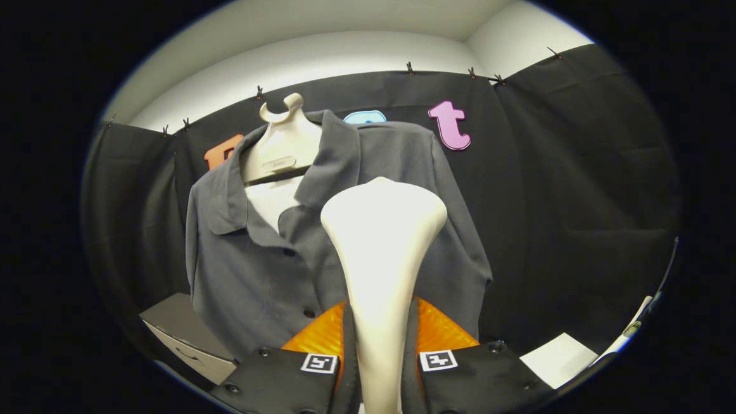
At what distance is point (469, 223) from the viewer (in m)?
0.232

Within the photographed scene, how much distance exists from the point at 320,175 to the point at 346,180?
0.107 ft

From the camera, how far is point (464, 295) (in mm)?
215

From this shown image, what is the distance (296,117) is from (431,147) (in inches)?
7.89

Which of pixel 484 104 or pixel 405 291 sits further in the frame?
pixel 484 104

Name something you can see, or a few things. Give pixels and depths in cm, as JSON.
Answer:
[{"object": "shirt", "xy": [255, 272], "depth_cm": 23.7}, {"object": "steamer", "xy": [380, 266], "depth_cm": 11.8}]

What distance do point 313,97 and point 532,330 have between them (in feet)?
6.442

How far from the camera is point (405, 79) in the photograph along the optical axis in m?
0.882

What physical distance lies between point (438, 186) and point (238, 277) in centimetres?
30.7

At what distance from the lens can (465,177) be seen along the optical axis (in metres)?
0.893

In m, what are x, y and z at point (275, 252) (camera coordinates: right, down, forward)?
(-0.115, 0.062, 0.232)

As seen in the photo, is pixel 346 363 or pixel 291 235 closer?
pixel 346 363

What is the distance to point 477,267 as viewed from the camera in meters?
0.217

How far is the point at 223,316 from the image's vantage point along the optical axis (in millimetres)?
230

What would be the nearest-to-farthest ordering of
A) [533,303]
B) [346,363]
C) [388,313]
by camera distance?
[346,363] → [388,313] → [533,303]

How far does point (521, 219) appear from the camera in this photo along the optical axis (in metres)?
0.888

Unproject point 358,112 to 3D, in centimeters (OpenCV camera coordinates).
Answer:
(-4.9, -50.4, 87.1)

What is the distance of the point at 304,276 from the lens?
0.233 m
